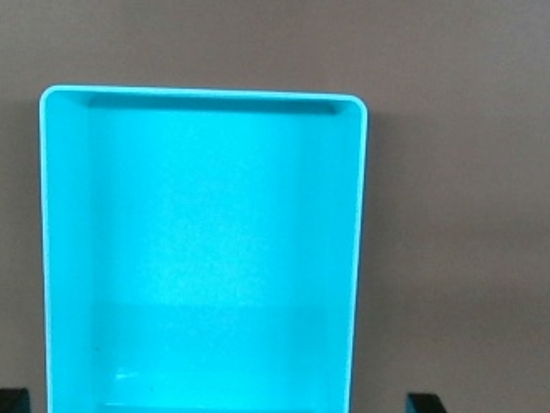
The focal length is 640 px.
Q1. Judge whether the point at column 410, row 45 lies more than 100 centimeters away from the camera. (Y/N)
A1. N

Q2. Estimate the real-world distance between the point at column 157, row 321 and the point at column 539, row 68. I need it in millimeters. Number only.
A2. 412

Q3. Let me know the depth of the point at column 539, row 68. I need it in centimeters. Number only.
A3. 55.6

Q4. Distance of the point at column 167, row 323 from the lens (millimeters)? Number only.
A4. 595

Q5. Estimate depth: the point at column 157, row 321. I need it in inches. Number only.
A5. 23.4

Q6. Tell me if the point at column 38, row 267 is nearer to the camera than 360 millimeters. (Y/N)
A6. N

